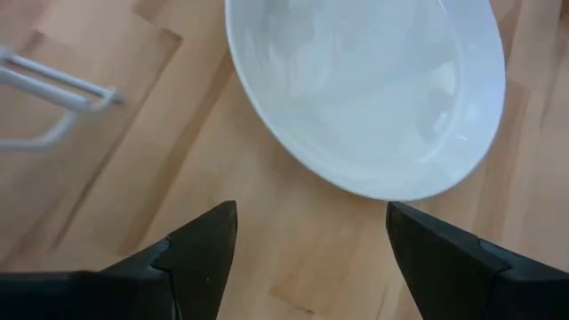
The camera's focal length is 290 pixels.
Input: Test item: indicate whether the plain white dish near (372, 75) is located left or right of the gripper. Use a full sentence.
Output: To reach the plain white dish, the hand has to go right.
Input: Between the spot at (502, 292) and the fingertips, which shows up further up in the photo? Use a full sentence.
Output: The fingertips are further up in the photo.
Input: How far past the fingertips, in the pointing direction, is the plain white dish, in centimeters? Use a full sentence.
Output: Counting only the direction the gripper points, the plain white dish is ahead of the jaw tips by 14.4 cm.
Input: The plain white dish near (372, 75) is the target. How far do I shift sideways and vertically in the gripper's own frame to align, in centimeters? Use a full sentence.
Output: Aligning the claw with the plain white dish near (372, 75) in the gripper frame takes 5.7 cm to the right and 4.3 cm up.
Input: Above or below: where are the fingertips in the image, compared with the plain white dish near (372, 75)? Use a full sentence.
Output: The fingertips appear below the plain white dish near (372, 75) in the image.
